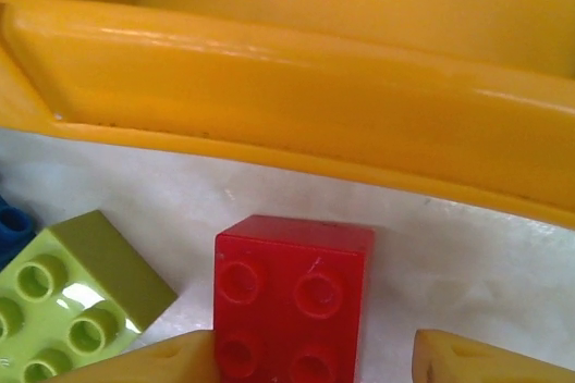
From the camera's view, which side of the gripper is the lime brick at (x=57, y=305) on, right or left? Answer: left
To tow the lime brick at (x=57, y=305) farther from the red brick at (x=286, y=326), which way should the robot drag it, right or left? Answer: left
